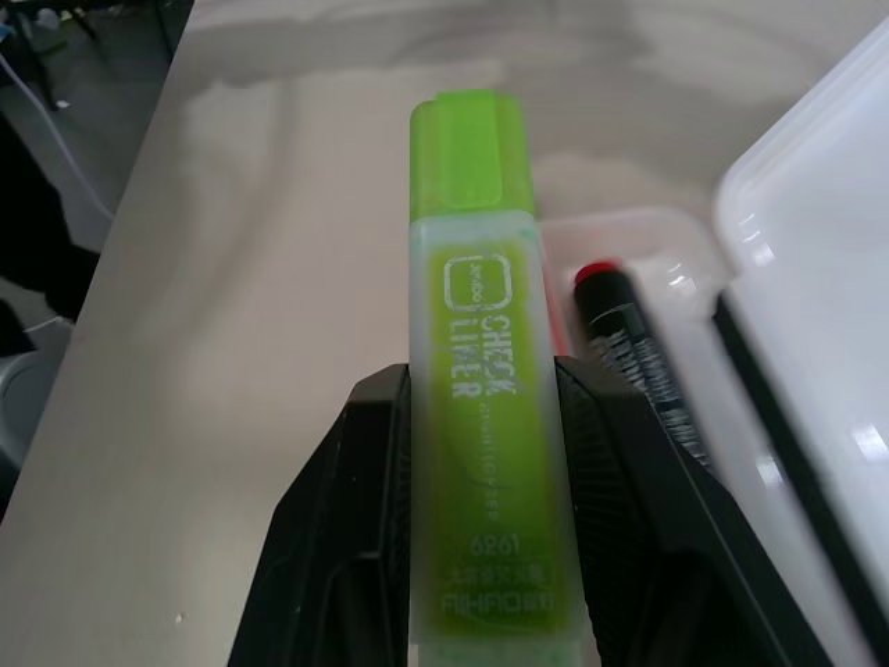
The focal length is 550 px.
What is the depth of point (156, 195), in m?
0.242
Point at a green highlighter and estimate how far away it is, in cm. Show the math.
Pixel: (478, 418)
Endpoints: (414, 379), (555, 378)
Apparent size = √((555 − 414)² + (379 − 378)²) = 141 px
Physical size ≈ 2.3 cm
Distance = focal length × physical size ÷ apparent size = 550 × 2.3 ÷ 141 = 9.0 cm
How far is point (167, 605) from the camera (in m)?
0.137
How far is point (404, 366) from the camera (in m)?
0.096
